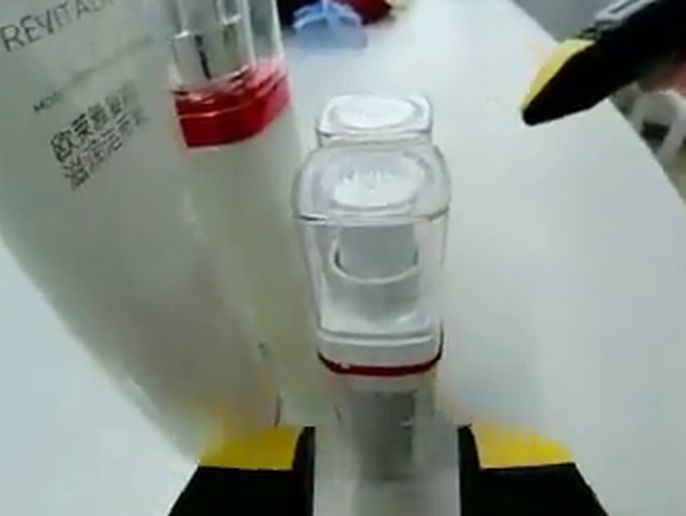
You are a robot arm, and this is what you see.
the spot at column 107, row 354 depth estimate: 72 mm.
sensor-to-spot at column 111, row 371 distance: 75 mm.
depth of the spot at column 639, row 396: 157 mm.
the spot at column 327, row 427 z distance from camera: 167 mm.
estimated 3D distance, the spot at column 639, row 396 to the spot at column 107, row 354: 199 mm.
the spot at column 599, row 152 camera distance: 319 mm.
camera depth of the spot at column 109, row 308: 67 mm.
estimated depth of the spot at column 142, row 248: 71 mm.
